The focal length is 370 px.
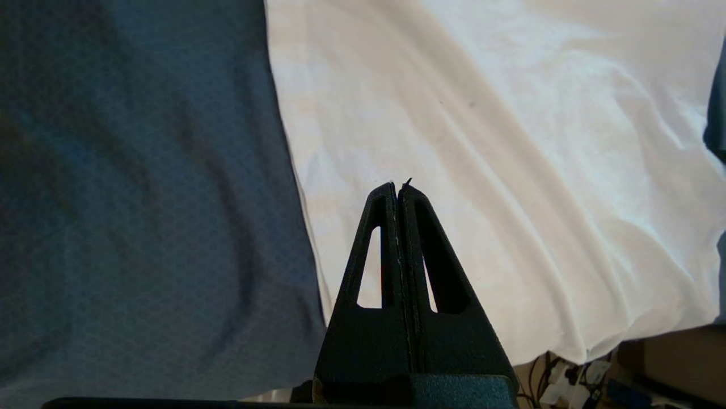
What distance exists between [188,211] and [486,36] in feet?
0.948

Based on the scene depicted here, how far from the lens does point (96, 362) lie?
0.696ft

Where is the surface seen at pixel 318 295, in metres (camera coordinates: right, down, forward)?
(-0.033, 0.064, 0.274)

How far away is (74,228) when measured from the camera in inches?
8.06

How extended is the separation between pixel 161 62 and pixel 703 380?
155.1 cm

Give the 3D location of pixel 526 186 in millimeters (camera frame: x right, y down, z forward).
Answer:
(163, -24, 369)

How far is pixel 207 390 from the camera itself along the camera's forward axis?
25.1 cm

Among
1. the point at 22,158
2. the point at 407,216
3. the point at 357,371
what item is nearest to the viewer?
the point at 357,371

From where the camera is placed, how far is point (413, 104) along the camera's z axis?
298mm

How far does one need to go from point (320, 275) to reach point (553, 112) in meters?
0.296

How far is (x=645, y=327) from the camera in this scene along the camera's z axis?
0.500 meters

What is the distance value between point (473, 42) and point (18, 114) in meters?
0.327

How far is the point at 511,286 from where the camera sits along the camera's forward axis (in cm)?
37.2

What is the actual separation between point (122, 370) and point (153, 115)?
0.505 ft

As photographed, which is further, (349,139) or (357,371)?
(349,139)

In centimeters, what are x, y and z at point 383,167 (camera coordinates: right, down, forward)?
(1.6, -3.3, 29.1)

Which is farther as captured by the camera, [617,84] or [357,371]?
[617,84]

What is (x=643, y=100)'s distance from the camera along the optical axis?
45.4 cm

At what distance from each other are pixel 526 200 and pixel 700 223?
35.8 cm

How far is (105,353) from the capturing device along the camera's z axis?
0.704 ft

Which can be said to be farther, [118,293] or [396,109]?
[396,109]

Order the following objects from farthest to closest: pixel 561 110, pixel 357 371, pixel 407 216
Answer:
pixel 561 110
pixel 407 216
pixel 357 371

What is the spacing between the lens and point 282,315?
10.40 inches
